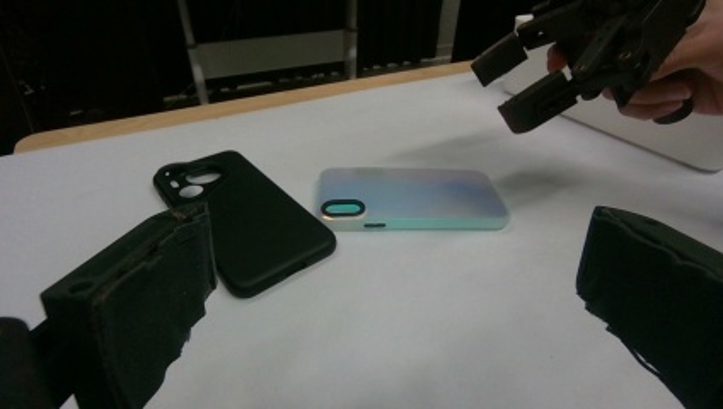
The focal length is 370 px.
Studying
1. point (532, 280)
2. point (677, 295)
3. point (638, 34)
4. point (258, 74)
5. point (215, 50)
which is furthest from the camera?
point (258, 74)

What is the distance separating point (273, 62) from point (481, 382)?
1.79 m

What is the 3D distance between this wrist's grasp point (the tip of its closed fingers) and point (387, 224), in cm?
15.9

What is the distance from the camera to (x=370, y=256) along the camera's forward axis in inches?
9.94

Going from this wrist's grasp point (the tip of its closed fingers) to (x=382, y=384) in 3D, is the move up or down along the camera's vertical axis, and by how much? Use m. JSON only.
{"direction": "down", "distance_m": 0.081}

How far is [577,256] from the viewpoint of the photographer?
260mm

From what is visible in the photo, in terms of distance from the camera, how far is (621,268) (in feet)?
0.26

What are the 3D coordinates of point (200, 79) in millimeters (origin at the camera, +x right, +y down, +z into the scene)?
(-690, -540, 1579)

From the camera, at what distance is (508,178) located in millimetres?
338

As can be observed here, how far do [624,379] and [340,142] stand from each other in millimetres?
295

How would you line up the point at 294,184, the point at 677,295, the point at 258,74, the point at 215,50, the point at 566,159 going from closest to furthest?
the point at 677,295, the point at 294,184, the point at 566,159, the point at 215,50, the point at 258,74

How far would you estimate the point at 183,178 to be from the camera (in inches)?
11.89

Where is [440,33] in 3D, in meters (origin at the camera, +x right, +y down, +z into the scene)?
(0.564, -1.224, 2.625)

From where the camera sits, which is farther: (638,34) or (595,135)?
(595,135)

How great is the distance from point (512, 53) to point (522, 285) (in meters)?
0.18

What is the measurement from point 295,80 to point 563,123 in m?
1.98

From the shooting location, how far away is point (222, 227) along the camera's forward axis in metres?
0.26

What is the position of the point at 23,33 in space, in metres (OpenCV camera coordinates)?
(-1.354, -0.689, 1.476)

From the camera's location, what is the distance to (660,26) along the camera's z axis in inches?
7.78

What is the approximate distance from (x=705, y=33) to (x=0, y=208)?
494mm

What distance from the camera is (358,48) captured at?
93.51 inches

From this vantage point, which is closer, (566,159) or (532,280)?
(532,280)

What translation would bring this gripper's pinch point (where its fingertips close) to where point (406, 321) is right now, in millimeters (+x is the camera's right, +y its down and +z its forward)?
(16, 59, 98)

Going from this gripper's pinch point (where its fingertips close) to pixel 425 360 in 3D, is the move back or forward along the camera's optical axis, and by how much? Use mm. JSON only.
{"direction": "forward", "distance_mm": 79}

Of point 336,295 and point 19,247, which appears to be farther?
point 19,247

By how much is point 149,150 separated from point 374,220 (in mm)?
241

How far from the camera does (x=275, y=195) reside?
289mm
